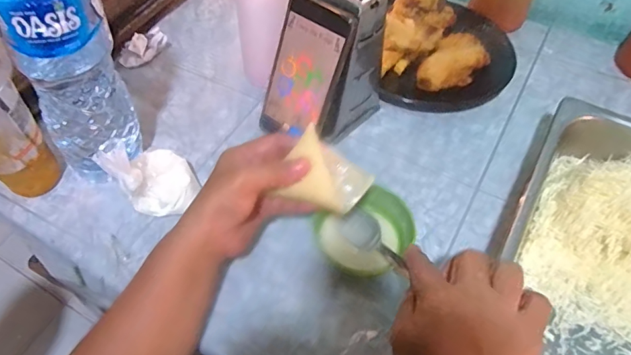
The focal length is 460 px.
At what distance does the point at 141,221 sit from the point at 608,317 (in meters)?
0.445

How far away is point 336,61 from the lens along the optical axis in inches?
18.00

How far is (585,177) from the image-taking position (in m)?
0.469

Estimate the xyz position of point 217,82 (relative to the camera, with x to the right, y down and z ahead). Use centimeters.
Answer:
(-13.5, -12.8, 60.1)

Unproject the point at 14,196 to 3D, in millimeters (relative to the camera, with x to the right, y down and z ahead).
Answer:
(-332, 21, 465)

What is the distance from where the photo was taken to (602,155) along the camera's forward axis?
0.519 metres

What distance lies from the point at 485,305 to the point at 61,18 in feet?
1.200

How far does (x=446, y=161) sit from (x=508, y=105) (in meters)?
0.128

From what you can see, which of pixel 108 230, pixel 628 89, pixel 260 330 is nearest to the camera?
pixel 260 330

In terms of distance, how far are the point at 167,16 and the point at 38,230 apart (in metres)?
0.375

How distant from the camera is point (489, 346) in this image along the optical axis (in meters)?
0.300

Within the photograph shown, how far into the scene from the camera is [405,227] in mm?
444

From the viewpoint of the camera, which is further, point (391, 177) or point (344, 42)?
point (391, 177)

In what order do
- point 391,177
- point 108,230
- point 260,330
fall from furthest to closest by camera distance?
point 391,177
point 108,230
point 260,330

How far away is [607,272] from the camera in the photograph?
44.5cm

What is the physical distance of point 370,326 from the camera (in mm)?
404

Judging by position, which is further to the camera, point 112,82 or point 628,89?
point 628,89

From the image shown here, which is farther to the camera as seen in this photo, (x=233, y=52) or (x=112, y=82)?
(x=233, y=52)

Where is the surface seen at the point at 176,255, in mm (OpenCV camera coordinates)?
(-115, 64, 365)

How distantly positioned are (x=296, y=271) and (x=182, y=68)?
330 mm

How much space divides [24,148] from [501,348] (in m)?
0.427

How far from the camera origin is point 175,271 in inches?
14.32

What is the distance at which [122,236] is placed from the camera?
453mm
